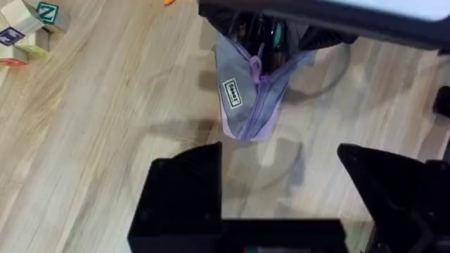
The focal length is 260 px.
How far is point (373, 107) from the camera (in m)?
0.407
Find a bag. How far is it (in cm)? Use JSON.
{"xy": [252, 91], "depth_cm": 33.0}
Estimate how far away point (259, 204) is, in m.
0.391
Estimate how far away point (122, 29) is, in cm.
39.9
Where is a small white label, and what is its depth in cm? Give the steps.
Position in the image: (233, 95)
Endpoints: (228, 80), (238, 107)
Size in pixels = √((238 - 228)² + (107 - 80)²) = 29 px
True size ≈ 3.8 cm
Depth = focal length · true size / size in pixels = 260 · 3.8 / 29 = 34.1 cm
